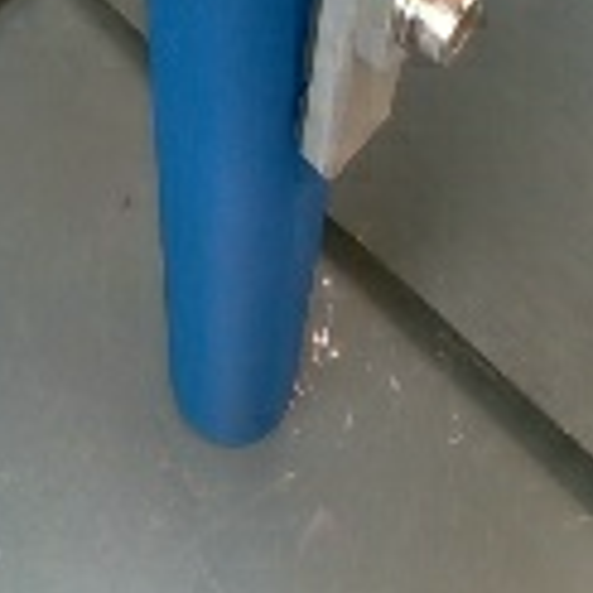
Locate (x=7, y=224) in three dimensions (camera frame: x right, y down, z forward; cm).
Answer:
(-10.4, -1.9, 26.3)

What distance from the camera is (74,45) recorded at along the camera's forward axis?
0.982 feet

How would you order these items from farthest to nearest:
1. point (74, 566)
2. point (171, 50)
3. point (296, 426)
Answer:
point (296, 426) → point (74, 566) → point (171, 50)

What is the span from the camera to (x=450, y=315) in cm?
24.7

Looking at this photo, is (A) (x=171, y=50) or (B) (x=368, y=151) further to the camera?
(B) (x=368, y=151)

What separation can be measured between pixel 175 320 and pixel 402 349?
84 millimetres

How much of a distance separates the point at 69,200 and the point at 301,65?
6.33 inches

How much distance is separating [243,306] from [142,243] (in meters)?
0.095

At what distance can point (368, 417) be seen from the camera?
9.53 inches

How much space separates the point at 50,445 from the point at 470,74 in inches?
6.12

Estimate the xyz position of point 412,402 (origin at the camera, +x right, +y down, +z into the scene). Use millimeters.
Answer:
(35, 24, 245)

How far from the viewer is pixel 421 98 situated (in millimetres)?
244

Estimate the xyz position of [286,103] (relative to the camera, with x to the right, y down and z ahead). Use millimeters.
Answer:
(-2, -26, 136)

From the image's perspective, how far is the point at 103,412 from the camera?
0.778ft

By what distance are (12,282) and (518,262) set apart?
16.5cm

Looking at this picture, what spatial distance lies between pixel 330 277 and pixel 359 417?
3.9cm

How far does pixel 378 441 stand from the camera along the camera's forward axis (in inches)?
9.41

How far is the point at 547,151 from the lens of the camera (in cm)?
22.9

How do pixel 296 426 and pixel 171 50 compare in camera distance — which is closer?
pixel 171 50

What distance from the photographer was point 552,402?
0.235m

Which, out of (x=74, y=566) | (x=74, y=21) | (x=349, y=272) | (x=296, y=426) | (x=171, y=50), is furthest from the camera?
(x=74, y=21)

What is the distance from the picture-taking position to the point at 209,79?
0.130 metres
